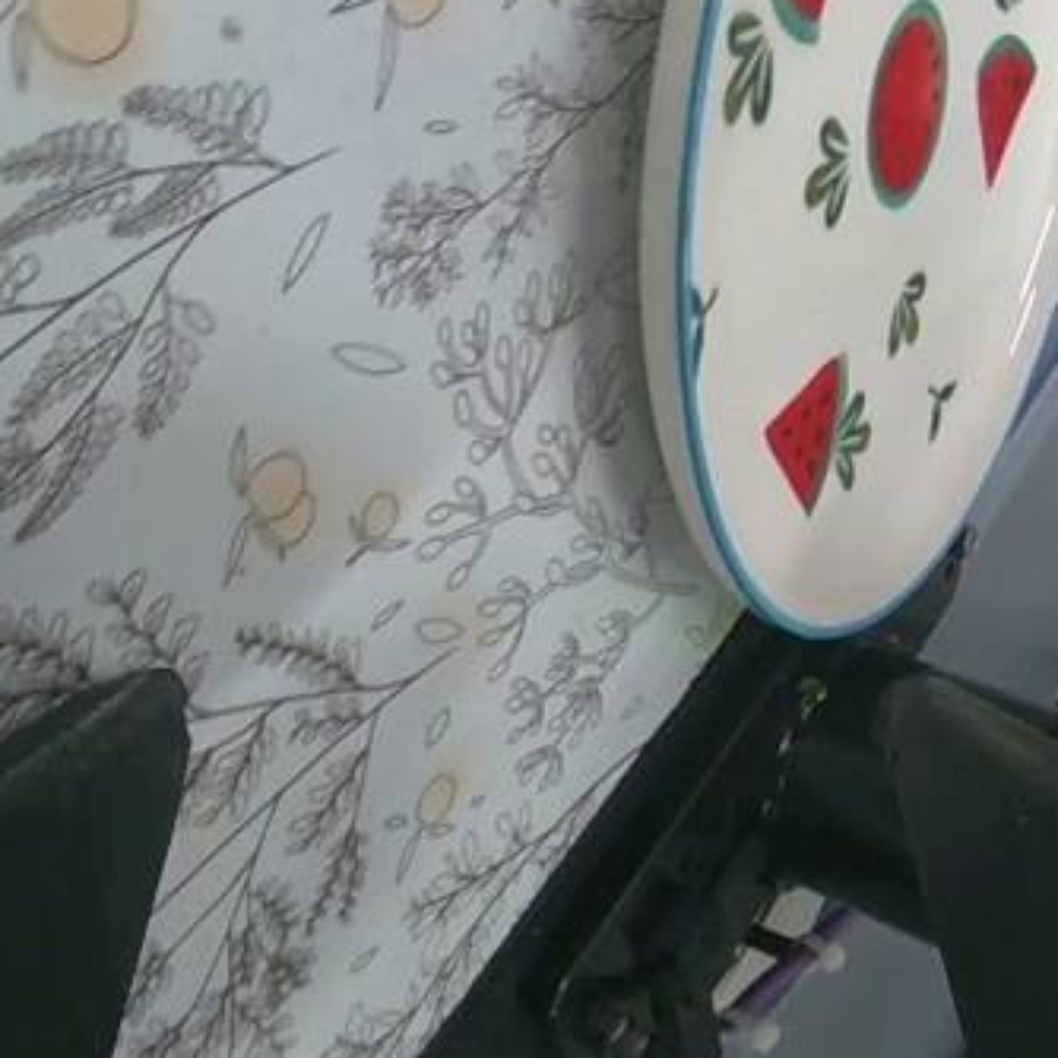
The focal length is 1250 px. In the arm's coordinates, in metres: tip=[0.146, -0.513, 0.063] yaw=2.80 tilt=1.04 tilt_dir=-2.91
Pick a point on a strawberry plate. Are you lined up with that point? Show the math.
Strawberry plate: pixel (891, 163)
Going straight down, the gripper lands at: (307, 623)
Gap right in the picture ≈ 0.157 m
Gap up in the picture ≈ 0.051 m
Picture right, in the arm's axes = (cos(yaw), sin(yaw)) = (cos(2.80), sin(2.80)) = (-0.942, 0.335)
Picture up, in the arm's axes = (-sin(yaw), cos(yaw)) = (-0.335, -0.942)
Move = gap right × picture right + gap up × picture up = 0.157 × (-0.942, 0.335) + 0.051 × (-0.335, -0.942) = (-0.165, 0.005) m
Goal = tip + move = (0.146, -0.513) + (-0.165, 0.005) = (-0.019, -0.508) m
Length of the move = √((-0.165)² + 0.005²) = 0.165 m
Lined up (within 0.02 m)? 0.165 ≥ 0.02, so no
